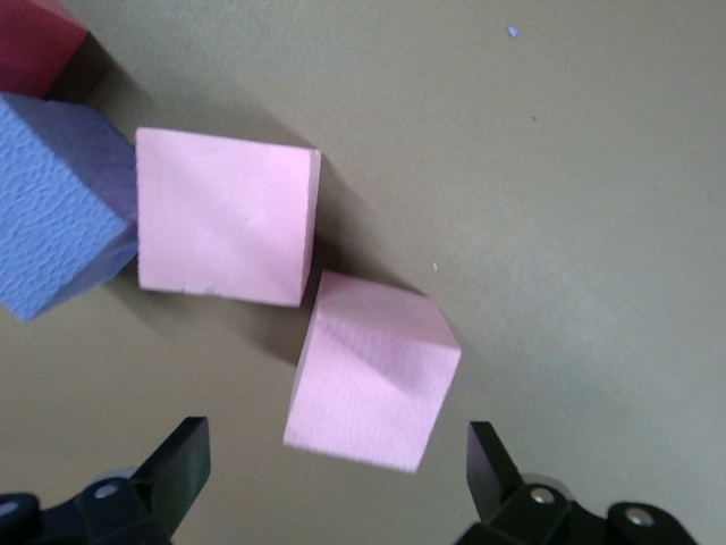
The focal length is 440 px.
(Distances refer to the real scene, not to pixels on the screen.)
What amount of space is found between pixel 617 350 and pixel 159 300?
0.253m

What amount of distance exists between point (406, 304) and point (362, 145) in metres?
0.080

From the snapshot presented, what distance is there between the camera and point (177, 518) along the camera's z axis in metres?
0.127

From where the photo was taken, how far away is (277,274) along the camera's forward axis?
0.168 m

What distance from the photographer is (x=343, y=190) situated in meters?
0.218

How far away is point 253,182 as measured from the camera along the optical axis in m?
0.158

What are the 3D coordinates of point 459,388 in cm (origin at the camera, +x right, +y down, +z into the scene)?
(5.3, 6.4, 25.1)

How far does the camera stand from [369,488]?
0.267 m

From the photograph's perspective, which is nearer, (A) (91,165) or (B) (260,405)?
(A) (91,165)

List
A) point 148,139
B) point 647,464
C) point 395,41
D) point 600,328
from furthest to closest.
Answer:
1. point 647,464
2. point 600,328
3. point 395,41
4. point 148,139

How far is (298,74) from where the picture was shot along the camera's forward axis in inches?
7.98

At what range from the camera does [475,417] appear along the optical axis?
0.256 metres

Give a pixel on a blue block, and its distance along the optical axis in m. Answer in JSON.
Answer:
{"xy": [57, 204], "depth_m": 0.156}

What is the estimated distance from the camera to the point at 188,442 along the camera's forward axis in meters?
0.134

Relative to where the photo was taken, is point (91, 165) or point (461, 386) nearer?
point (91, 165)

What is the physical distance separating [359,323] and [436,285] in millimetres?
74

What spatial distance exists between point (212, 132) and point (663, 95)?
217 millimetres

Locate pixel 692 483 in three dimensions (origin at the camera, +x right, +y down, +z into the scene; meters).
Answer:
(0.205, 0.129, 0.275)
